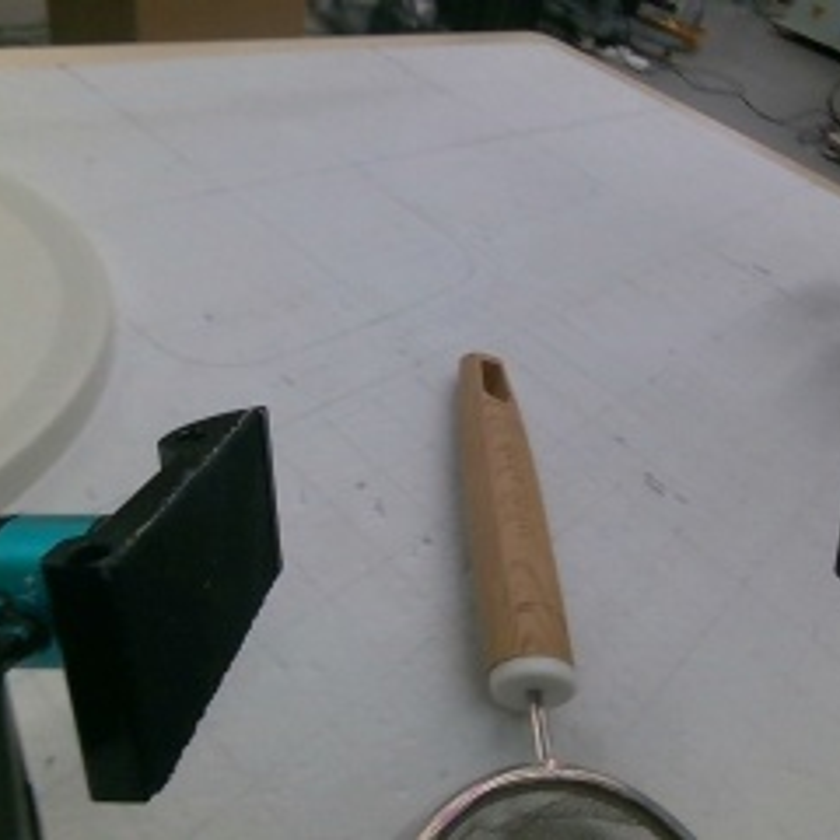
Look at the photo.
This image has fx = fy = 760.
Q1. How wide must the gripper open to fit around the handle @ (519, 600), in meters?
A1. 0.020 m

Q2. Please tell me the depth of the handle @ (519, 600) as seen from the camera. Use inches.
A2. 6.9 in

